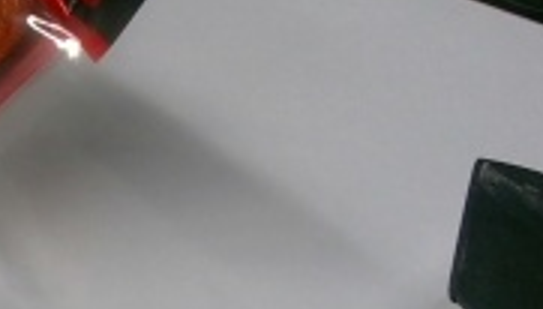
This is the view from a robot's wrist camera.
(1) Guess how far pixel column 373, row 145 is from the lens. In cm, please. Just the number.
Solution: 39
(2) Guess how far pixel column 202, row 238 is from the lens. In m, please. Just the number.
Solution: 0.32
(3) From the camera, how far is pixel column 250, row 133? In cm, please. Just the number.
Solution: 39
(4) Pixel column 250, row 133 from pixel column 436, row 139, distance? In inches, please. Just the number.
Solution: 4
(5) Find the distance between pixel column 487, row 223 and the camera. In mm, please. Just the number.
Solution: 97
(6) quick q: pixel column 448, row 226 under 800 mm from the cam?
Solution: Yes
